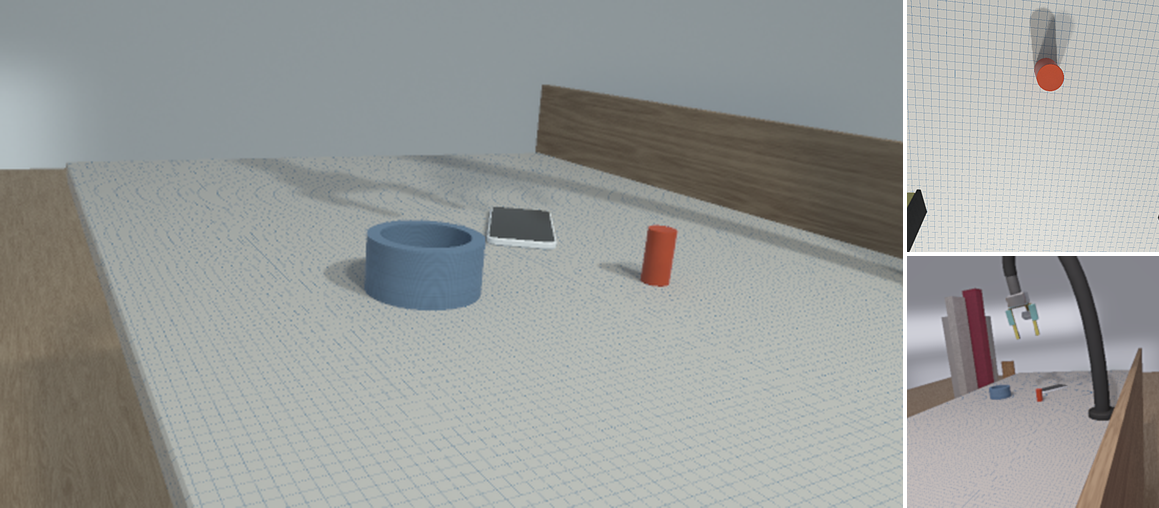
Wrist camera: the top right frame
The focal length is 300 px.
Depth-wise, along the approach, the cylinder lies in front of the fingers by 204 mm.
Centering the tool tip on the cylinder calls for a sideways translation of 2 mm right.
